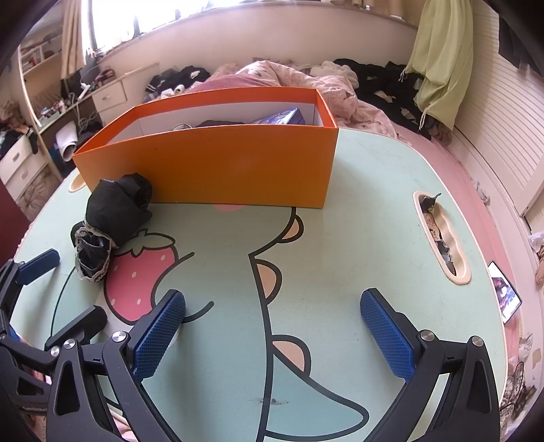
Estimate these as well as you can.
- Looking at this photo, what's the depth of the point at (114, 318)?
- The depth is 10.0 centimetres.
- What distance separates the point at (115, 114) from the camera?
- The point at (115, 114) sits about 97.5 centimetres away.
- Estimate, in the real 3D scene, the distance from the point at (115, 114) to the point at (156, 317).
- Estimated: 159.4 centimetres.
- Estimate the camera's range to the point at (188, 372).
- 8.5 centimetres.
- Depth reading at the point at (387, 88)?
- Somewhere near 78.7 centimetres.
- At what distance from the camera does the point at (243, 318) appear?
- Approximately 10.7 centimetres.
- From the camera, how far is the point at (212, 402)?
- I'd estimate 7.5 centimetres.
- What distance separates the point at (156, 317) from the camera?
- Approximately 7.8 centimetres.
